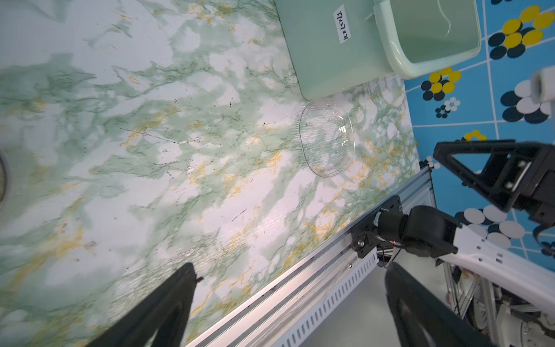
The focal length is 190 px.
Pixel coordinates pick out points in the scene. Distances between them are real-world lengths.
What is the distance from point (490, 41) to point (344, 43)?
1.596 ft

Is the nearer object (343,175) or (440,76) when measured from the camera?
(343,175)

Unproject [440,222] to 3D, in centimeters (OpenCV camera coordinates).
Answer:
(27.2, 10.4, 35.1)

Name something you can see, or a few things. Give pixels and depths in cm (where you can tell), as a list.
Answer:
- clear glass plate (327, 138)
- white label (342, 27): 25.7 cm

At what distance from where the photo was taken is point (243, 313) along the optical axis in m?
0.295

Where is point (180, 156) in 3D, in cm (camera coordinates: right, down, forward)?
(-14.6, -0.6, 25.9)

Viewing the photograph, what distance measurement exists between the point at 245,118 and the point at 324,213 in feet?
0.754

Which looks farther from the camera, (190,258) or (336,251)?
(336,251)

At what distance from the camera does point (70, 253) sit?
0.659ft

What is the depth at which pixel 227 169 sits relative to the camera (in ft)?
0.956

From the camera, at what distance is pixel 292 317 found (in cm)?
33.9

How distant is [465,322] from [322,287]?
1.192 feet

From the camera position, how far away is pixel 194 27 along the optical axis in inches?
10.87

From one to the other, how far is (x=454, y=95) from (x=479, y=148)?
450 millimetres

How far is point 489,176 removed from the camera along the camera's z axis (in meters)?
0.215

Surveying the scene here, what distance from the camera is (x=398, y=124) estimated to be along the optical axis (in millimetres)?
566

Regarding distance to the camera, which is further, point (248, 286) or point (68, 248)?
point (248, 286)

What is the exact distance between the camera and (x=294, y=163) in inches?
14.09
